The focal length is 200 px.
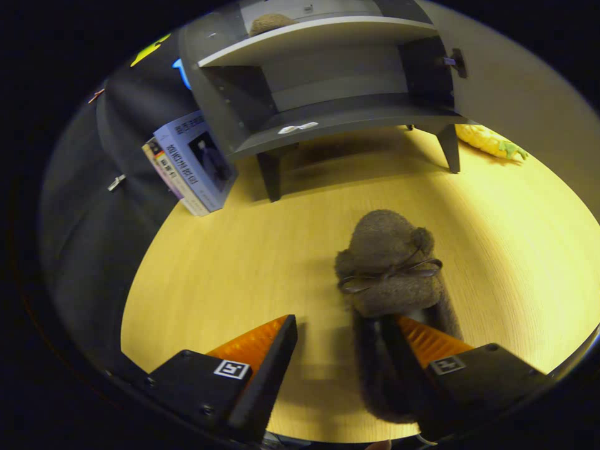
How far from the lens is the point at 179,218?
50.6 cm

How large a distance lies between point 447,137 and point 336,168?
0.212 meters

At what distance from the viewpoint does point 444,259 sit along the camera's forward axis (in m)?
0.179

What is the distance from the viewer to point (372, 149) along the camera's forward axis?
37.8cm

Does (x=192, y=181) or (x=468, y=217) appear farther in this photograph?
(x=192, y=181)

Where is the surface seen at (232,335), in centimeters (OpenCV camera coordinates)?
(-9.3, 15.5, 21.4)

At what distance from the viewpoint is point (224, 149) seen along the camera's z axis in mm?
273

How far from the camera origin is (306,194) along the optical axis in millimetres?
343

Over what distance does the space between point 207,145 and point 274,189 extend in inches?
9.26

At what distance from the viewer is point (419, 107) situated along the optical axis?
0.745 ft

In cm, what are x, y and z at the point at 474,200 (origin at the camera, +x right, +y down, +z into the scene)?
(23.7, -4.3, 20.7)

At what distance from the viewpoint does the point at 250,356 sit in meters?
0.087

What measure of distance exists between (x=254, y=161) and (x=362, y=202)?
0.380 metres

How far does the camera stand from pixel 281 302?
0.224 meters

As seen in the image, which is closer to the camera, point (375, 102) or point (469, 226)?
point (469, 226)

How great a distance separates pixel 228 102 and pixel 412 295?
374 millimetres
